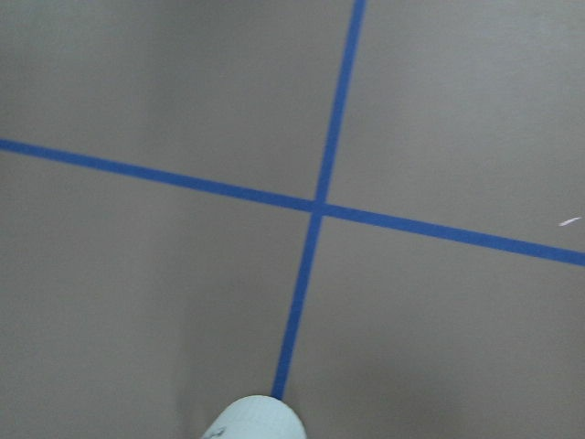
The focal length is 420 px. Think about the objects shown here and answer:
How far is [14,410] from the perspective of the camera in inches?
14.20

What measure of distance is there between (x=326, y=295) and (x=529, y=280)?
0.154 m

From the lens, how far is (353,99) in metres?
0.344

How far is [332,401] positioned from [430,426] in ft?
0.249

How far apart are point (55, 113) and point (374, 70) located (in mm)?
279

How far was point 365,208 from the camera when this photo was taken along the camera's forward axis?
33.8cm

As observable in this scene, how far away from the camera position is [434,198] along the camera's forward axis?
13.07 inches

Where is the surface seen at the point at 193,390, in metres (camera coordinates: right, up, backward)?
(-0.082, -0.140, -0.345)

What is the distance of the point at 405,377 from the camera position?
32.7 centimetres

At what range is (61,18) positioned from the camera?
378 millimetres

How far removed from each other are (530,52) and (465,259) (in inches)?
6.69

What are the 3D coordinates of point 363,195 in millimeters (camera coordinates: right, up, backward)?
(56, 18, -339)

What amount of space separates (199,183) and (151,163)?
0.153 feet

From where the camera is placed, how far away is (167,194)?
14.06 inches

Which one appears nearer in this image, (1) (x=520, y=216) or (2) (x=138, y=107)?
(1) (x=520, y=216)

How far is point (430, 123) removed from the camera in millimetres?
336

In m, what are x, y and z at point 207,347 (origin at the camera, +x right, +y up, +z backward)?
(-0.071, -0.105, -0.345)

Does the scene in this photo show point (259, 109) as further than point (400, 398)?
Yes

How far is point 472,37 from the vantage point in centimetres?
33.6

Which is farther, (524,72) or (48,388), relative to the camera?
(48,388)

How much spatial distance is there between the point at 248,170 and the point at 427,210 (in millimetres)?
148
